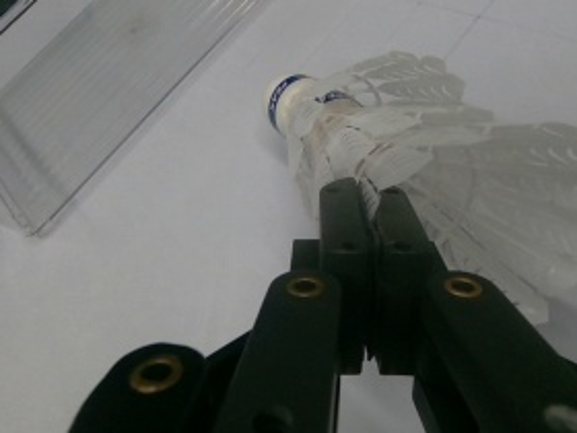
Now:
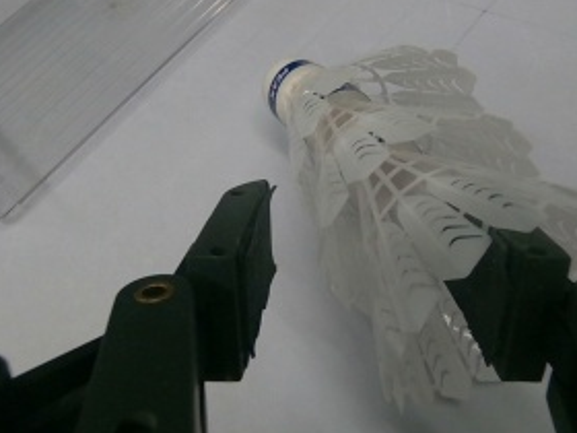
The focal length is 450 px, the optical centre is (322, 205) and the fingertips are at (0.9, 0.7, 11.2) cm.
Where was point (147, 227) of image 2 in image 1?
[160, 239]
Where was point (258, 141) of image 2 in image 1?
[261, 152]
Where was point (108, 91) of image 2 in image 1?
[128, 111]
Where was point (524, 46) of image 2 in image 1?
[516, 49]
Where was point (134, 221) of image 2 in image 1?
[150, 233]
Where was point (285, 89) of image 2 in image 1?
[284, 101]
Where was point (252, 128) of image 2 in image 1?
[255, 141]
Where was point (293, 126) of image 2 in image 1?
[292, 134]
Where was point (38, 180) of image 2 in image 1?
[66, 197]
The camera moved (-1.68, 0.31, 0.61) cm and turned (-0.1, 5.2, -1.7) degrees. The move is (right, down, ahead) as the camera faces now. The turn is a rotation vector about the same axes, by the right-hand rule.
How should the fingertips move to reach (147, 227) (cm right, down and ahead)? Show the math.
Match in image 1: (160, 239)
Lens distortion: small
Corrected for the turn = (160, 239) rotated by (0.1, -5.2, 1.7) degrees = (111, 234)
Shift in x = 111 − 147 = -36 px
Pixels from centre = 111 − 322 = -211 px
Depth = (focal length × move right − pixels from centre × move ahead) ÷ shift = (450 × (-1.68) − (-211) × 0.61) ÷ (-36) = (-756 − (-128.71)) ÷ (-36) = -627.29 ÷ (-36) = 17.4 cm
Right of the camera = (x − centre x) × depth ÷ focal length = (147 − 322) × 17.4 ÷ 450 = -6.8 cm
Down from the camera = (y − centre y) × depth ÷ focal length = (227 − 205) × 17.4 ÷ 450 = 0.9 cm
Offset = (right, down, depth) − fingertips = (-6.8, 0.9, 17.4) − (0.9, 0.7, 11.2) = (-7.7, 0.2, 6.2) cm
If I closed now, would that point be between the fingertips? no
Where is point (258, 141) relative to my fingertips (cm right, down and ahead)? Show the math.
Match in image 1: (261, 152)
Lens distortion: small
Corrected for the turn = (261, 152) rotated by (0.1, -5.2, 1.7) degrees = (220, 148)
Shift in x = 220 − 258 = -38 px
Pixels from centre = 220 − 322 = -102 px
Depth = (focal length × move right − pixels from centre × move ahead) ÷ shift = (450 × (-1.68) − (-102) × 0.61) ÷ (-38) = (-756 − (-62.22)) ÷ (-38) = -693.78 ÷ (-38) = 18.3 cm
Right of the camera = (x − centre x) × depth ÷ focal length = (258 − 322) × 18.3 ÷ 450 = -2.6 cm
Down from the camera = (y − centre y) × depth ÷ focal length = (141 − 205) × 18.3 ÷ 450 = -2.6 cm
Offset = (right, down, depth) − fingertips = (-2.6, -2.6, 18.3) − (0.9, 0.7, 11.2) = (-3.5, -3.3, 7.1) cm
If I closed now, would that point be between the fingertips? no
